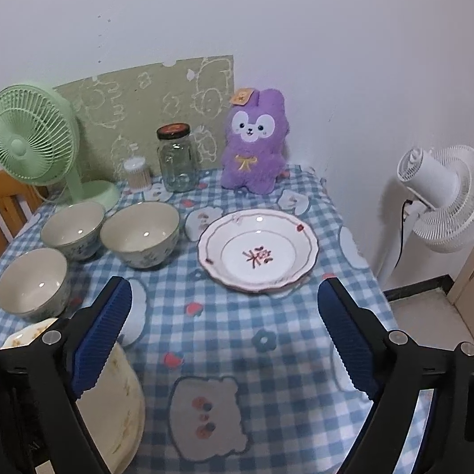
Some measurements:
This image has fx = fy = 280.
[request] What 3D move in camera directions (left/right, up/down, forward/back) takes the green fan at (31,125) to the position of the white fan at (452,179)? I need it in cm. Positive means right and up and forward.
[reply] [87.8, -7.4, 11.8]
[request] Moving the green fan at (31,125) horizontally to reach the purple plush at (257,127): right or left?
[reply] right
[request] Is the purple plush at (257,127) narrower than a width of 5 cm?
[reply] no
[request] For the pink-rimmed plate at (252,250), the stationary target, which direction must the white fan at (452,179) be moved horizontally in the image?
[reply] left
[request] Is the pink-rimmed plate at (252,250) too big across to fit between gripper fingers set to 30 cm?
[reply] no
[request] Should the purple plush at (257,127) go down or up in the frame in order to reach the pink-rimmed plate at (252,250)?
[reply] down
